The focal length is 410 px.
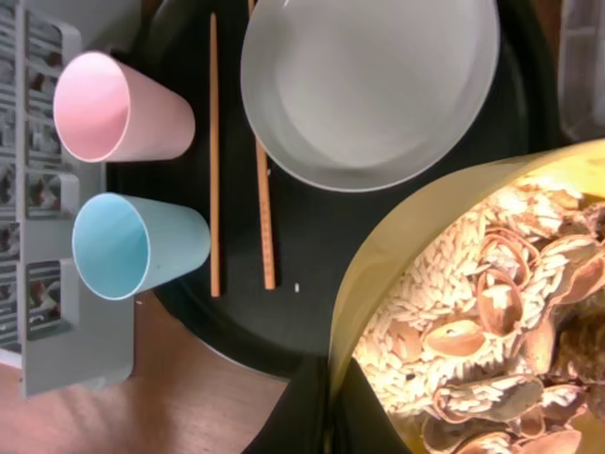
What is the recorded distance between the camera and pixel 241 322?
360 mm

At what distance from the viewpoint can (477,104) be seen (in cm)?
25.4

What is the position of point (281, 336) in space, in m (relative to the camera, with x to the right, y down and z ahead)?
(-0.017, 0.091, 0.343)

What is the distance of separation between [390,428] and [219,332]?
321 mm

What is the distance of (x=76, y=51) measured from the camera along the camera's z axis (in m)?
0.34

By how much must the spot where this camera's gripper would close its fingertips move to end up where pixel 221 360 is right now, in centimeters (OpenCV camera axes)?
(-7.9, 8.6, 28.1)

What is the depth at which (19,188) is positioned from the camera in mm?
320

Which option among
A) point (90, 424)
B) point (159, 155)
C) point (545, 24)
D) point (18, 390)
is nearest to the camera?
point (545, 24)

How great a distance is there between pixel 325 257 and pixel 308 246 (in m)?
0.02

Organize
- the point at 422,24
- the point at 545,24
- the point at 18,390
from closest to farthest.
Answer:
1. the point at 545,24
2. the point at 422,24
3. the point at 18,390

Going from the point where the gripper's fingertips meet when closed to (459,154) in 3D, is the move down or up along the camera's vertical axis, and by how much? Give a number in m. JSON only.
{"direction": "up", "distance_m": 0.085}

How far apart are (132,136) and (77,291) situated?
15.5 centimetres

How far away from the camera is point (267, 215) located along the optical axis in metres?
0.34

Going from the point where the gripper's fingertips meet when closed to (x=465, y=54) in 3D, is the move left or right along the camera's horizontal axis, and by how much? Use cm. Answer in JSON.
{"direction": "right", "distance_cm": 10.5}

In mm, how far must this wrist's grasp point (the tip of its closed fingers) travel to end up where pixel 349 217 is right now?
223

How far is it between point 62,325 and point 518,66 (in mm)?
407

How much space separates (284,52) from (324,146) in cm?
8.3

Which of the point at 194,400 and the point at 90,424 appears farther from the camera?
the point at 90,424

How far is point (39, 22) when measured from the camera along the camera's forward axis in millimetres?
320

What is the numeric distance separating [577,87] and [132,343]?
1.425 ft

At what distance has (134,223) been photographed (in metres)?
0.34

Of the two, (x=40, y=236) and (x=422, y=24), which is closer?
(x=422, y=24)

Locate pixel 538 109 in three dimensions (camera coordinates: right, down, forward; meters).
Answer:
(0.148, -0.074, 0.246)

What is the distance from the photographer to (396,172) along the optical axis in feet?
0.94

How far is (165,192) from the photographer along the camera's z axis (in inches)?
15.22

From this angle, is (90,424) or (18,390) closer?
(90,424)

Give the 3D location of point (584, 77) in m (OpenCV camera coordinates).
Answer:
(0.174, -0.092, 0.240)
